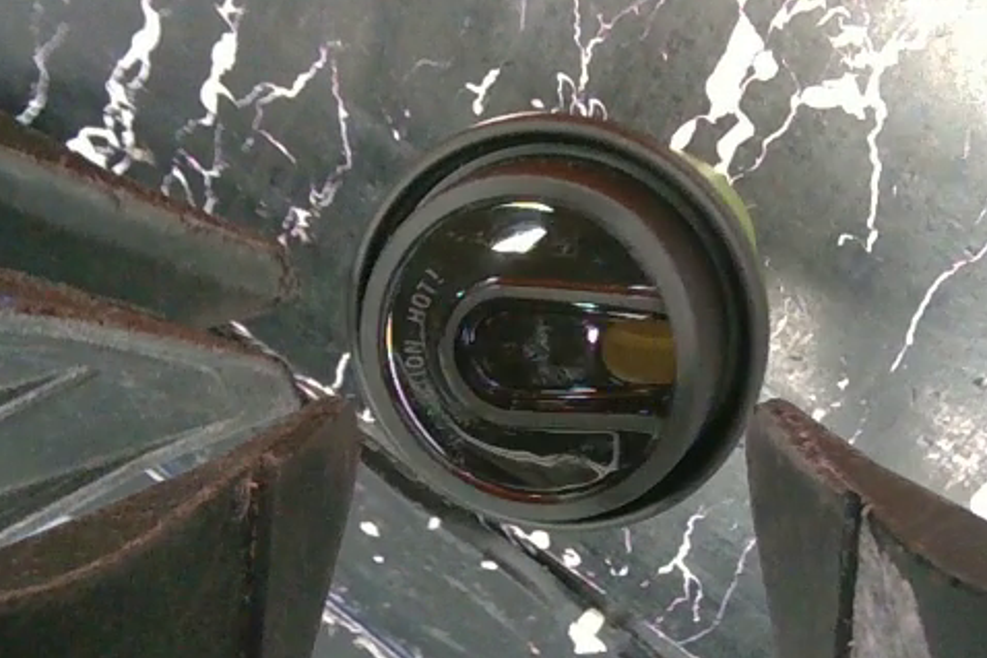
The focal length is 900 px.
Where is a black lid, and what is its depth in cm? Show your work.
Location: (556, 287)
Edges: (358, 320), (765, 320)
Span in pixels = 765 - 358 = 407 px
True span ≈ 8.0 cm
Depth = focal length * true span / span in pixels = 900 * 8.0 / 407 = 17.7 cm
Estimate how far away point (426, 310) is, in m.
0.18
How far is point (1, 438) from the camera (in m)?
0.15
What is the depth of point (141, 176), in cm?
34.5
